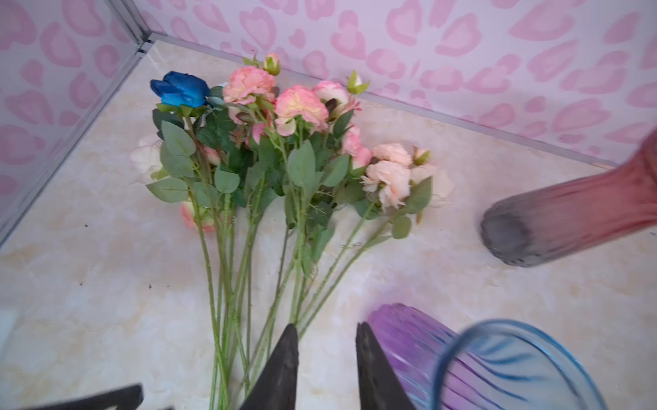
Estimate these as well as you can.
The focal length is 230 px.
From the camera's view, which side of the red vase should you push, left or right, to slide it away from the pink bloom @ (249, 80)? left
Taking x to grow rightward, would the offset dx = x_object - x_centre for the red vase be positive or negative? positive
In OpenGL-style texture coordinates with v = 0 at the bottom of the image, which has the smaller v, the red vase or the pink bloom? the red vase
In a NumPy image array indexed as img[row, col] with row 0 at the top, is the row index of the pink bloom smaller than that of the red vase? yes
